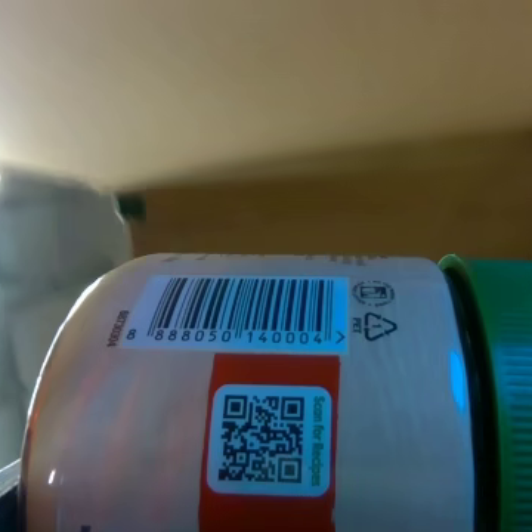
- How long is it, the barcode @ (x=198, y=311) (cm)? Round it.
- It's 3 centimeters long.
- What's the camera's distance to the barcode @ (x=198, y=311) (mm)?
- I'd estimate 72 millimeters.
